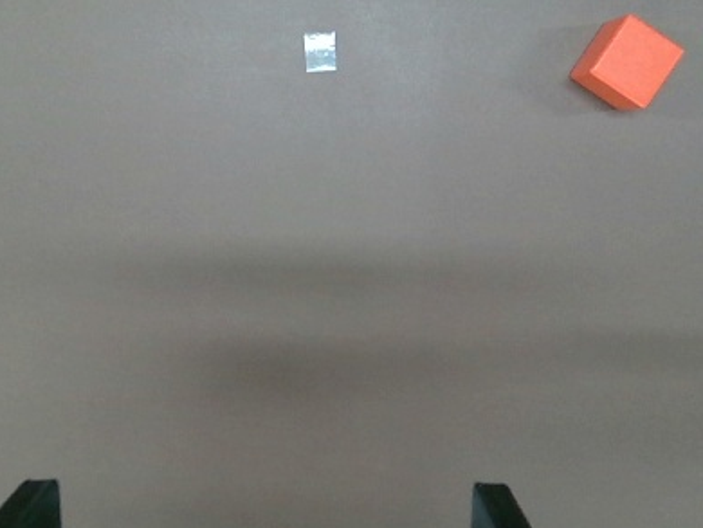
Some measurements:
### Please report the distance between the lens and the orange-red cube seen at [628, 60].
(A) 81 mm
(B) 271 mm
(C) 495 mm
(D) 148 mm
C

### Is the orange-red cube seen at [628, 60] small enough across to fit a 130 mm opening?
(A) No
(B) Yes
B

